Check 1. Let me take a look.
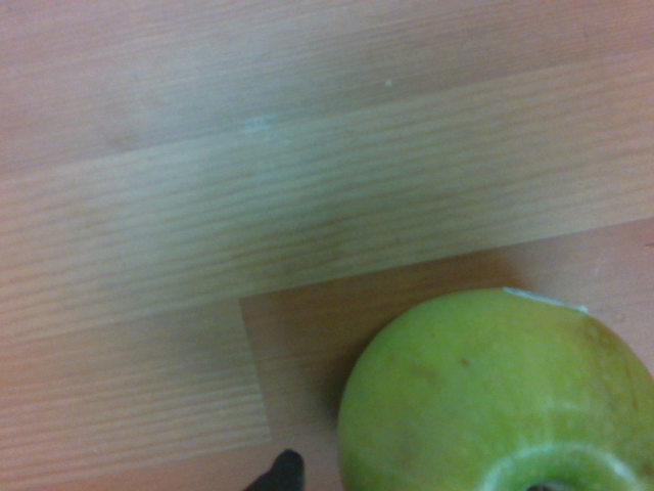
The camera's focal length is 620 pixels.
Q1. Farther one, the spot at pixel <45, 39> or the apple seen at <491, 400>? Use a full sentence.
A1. Between the spot at pixel <45, 39> and the apple seen at <491, 400>, the greater distance from the camera belongs to the spot at pixel <45, 39>.

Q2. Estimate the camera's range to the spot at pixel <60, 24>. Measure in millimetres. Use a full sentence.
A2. Measured from the camera, the spot at pixel <60, 24> is 122 mm away.

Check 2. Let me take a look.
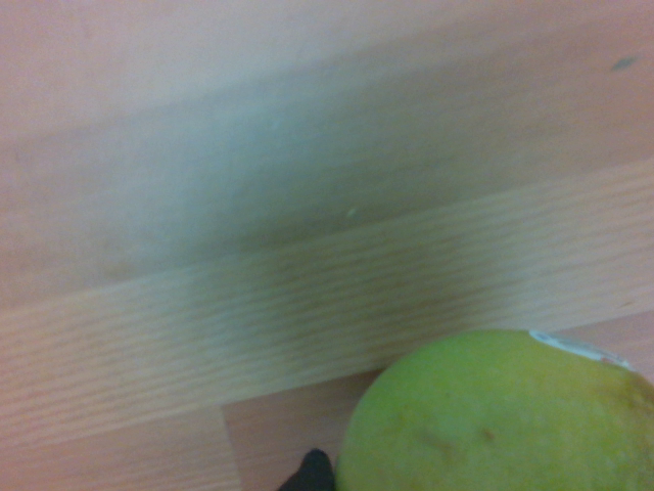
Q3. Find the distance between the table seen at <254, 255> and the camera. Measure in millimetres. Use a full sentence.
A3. The table seen at <254, 255> sits 136 mm from the camera.

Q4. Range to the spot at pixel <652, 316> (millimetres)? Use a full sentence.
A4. The range from the camera to the spot at pixel <652, 316> is 143 mm.

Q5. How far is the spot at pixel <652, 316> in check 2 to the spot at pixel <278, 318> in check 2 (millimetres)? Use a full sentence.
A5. Going straight from the spot at pixel <652, 316> in check 2 to the spot at pixel <278, 318> in check 2 covers 85 mm.

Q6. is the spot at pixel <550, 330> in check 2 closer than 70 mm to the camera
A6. No.

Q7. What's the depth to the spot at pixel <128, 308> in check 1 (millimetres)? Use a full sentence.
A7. The camera sees the spot at pixel <128, 308> in check 1 at a depth of 131 mm.

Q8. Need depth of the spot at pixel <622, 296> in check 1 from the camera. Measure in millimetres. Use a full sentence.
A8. The distance between the lens and the spot at pixel <622, 296> in check 1 is 138 mm.

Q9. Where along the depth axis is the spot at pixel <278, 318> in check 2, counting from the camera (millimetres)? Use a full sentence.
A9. The depth of the spot at pixel <278, 318> in check 2 is 140 mm.

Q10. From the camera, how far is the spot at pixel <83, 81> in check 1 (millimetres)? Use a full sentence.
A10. Along the camera's viewing axis, the spot at pixel <83, 81> in check 1 is 124 mm out.

